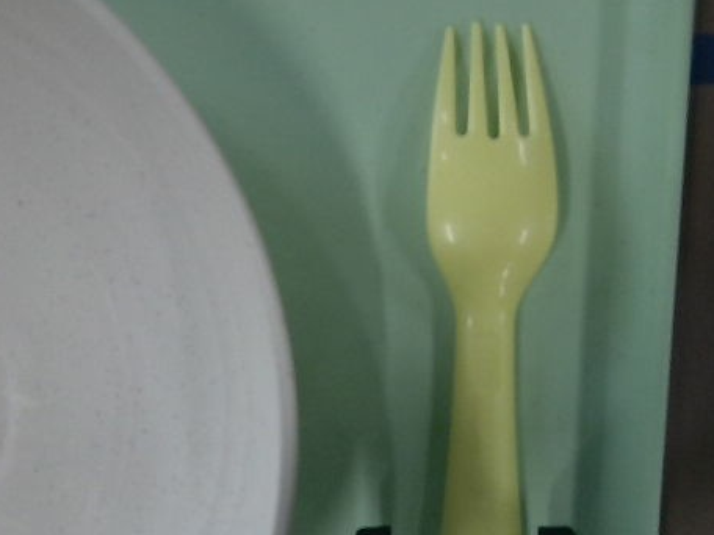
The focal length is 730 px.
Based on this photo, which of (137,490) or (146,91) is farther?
(137,490)

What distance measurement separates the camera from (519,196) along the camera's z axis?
0.489 ft

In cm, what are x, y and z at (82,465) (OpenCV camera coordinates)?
(-6.1, 4.4, 16.4)

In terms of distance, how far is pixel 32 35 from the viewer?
0.148 metres

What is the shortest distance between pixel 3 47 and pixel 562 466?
5.69 inches

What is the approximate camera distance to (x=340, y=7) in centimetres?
15.5

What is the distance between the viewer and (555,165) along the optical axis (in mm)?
152

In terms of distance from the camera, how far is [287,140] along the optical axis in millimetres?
157

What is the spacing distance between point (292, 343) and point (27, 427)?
6.2cm

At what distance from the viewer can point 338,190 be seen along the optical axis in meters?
0.157

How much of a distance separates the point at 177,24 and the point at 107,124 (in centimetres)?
2.6

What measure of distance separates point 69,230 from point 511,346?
0.097m

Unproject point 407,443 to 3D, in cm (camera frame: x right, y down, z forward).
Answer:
(1.1, 3.9, 15.9)

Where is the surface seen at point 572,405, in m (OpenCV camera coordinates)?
(0.047, 0.030, 0.155)

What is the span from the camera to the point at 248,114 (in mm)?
157

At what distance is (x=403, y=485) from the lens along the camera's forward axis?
15.9cm

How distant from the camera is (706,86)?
0.150 meters

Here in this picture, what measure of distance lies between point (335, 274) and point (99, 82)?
0.195ft

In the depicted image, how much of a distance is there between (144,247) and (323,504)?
0.068m
